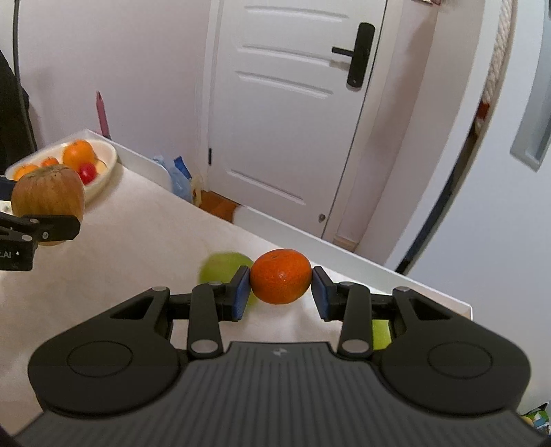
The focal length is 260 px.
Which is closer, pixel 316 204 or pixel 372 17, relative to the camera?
pixel 372 17

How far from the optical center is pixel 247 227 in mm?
281

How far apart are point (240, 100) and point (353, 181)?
68.0cm

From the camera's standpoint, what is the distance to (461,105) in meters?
0.18

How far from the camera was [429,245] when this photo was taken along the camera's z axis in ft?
0.88

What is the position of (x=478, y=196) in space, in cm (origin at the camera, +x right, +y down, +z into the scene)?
(21.4, -1.9, 21.2)

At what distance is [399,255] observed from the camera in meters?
0.30

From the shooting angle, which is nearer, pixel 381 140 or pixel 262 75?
pixel 381 140

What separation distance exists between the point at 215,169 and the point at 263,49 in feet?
2.52

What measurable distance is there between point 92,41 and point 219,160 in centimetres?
99.1

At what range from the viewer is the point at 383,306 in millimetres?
88

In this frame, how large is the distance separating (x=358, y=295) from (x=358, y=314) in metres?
0.02

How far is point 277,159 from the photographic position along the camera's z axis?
1267 mm

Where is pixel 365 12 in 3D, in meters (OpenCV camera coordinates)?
(0.333, -0.775, 0.717)

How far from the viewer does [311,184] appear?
1253mm

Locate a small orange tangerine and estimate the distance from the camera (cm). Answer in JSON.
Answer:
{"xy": [281, 277], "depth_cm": 12.4}

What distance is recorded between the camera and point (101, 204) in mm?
287

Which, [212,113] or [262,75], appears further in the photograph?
[212,113]
